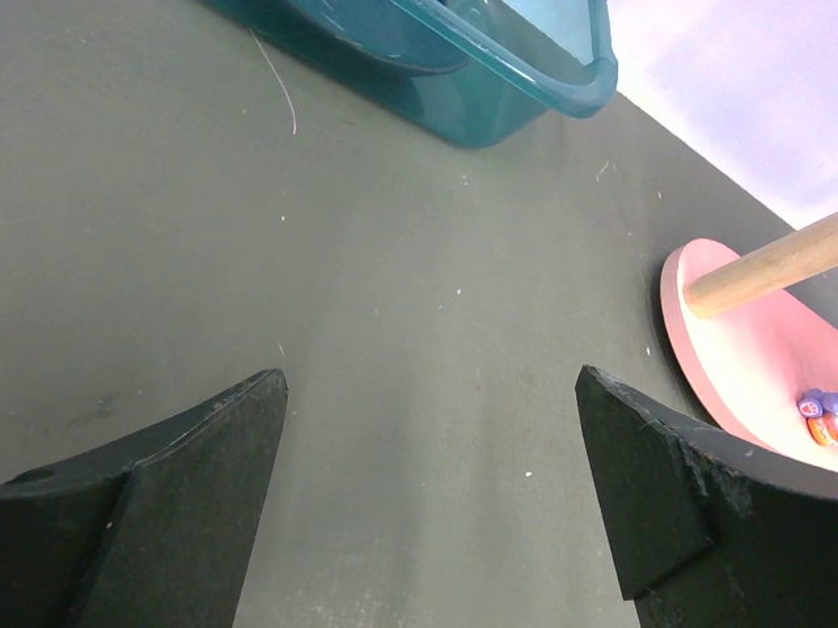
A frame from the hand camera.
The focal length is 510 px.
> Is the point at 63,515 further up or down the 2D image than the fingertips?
Down.
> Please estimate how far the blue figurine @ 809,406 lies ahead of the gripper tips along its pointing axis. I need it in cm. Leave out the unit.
12.2
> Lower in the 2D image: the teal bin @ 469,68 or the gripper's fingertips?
The gripper's fingertips.
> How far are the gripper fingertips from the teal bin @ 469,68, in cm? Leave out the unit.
20.8
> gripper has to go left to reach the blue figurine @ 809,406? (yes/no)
No.
